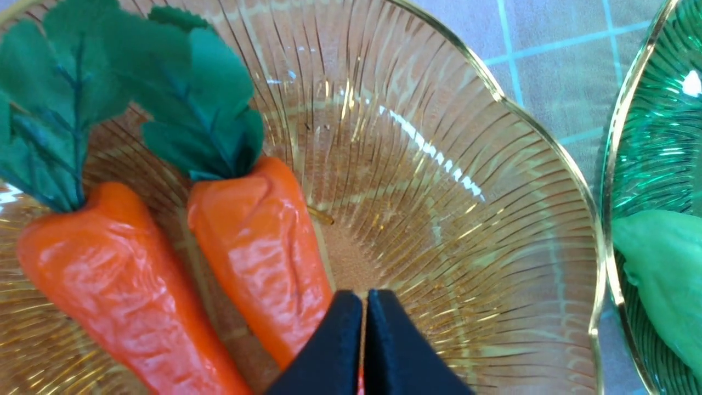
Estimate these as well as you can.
Query: Distance of the amber plate at <494, 180> from the lens (centimeters)? A rough figure will do.
Result: Approximately 18cm
Query: In terms of distance to the camera, which is greater: pixel <472, 262> or pixel <224, 368>?
Result: Pixel <472, 262>
Query: Along the viewing direction, how far away is pixel <288, 265> (centimeters)? A rough figure will do.
Result: Approximately 15cm
Query: Estimate the camera's range to pixel <571, 292>. (in centimeters) A rough figure will do.
Result: Approximately 18cm
Query: Range to pixel <483, 167> (centimeters)? A rough figure will do.
Result: Approximately 18cm
Query: What is the depth value of pixel <6, 328> (centimeters)? A rough figure will do.
Result: Approximately 16cm
